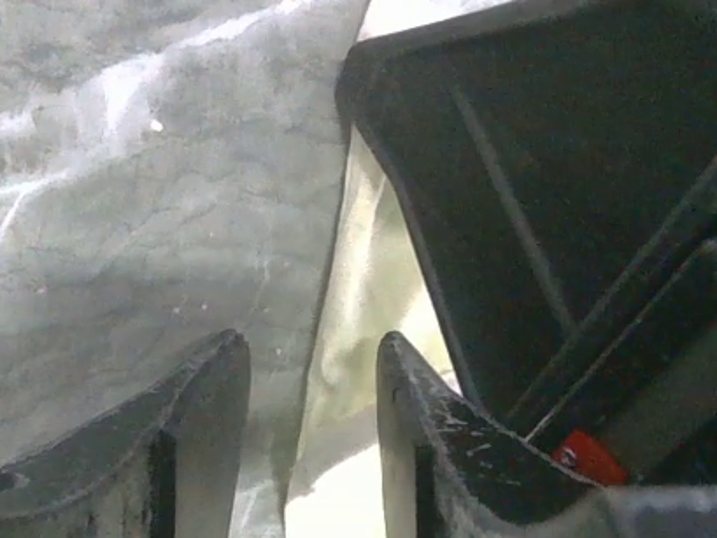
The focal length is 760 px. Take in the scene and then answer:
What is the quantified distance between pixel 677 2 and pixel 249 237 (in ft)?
0.295

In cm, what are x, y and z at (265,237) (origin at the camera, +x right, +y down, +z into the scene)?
(-1.9, -0.6, 15.1)

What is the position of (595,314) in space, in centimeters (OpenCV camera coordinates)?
(2.7, 0.5, 8.6)

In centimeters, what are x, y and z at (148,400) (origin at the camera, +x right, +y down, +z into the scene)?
(-2.9, 1.8, 10.2)

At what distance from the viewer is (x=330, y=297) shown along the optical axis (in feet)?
0.535

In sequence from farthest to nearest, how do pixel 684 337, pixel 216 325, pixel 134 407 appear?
pixel 216 325 → pixel 134 407 → pixel 684 337

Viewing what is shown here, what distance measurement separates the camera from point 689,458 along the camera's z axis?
0.077 metres

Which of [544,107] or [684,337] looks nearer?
[684,337]

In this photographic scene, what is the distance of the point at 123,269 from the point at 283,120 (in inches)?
1.64

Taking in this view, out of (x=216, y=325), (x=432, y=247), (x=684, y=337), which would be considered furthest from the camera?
(x=216, y=325)

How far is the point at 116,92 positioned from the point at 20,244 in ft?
0.099

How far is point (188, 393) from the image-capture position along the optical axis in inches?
4.12

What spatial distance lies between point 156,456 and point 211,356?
0.039 m

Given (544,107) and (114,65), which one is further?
(114,65)

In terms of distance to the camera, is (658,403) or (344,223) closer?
(658,403)

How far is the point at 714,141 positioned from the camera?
8.4 cm

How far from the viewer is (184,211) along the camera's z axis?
0.457 feet

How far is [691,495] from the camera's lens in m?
0.035

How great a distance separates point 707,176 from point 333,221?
9.5 centimetres

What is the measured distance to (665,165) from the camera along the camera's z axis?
0.090m

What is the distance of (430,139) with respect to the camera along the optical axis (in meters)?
0.126

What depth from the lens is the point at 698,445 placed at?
0.076m

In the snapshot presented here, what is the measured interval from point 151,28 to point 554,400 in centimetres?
8.9
